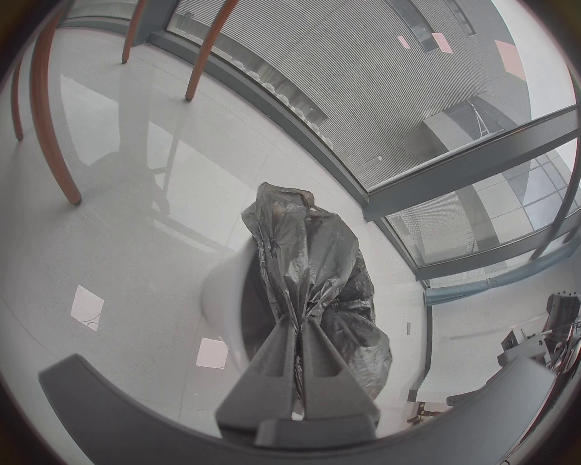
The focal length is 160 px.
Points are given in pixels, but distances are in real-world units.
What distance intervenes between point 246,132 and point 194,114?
0.582 feet

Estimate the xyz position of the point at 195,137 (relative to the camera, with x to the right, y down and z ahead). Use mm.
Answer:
(-253, -254, 354)

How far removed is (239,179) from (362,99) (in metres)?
0.60

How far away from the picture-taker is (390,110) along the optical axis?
51.6cm

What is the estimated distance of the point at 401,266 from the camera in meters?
1.27

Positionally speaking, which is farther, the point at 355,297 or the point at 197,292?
the point at 197,292

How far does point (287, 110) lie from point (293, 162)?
257 mm

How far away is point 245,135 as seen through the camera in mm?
477

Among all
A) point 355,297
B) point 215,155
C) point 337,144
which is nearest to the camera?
point 355,297

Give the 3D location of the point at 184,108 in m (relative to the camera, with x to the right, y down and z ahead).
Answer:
(-0.308, -0.360, 0.344)

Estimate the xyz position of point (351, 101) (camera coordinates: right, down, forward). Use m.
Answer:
(0.254, -0.545, 0.531)

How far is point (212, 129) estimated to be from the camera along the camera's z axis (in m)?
0.40

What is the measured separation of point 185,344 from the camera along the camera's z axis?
230 millimetres

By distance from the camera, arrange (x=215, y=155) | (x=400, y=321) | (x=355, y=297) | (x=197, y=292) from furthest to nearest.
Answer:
1. (x=400, y=321)
2. (x=215, y=155)
3. (x=197, y=292)
4. (x=355, y=297)

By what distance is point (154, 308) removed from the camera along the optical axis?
21.6 centimetres

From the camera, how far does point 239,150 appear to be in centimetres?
44.2

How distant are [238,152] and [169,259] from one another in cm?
34.6

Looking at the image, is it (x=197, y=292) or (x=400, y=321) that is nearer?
(x=197, y=292)

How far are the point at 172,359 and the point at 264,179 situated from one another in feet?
1.64

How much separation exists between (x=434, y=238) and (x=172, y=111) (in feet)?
6.04

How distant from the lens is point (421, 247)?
1.29 m

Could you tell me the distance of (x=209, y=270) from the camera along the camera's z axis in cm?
30.7

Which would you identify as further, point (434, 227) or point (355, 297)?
point (434, 227)
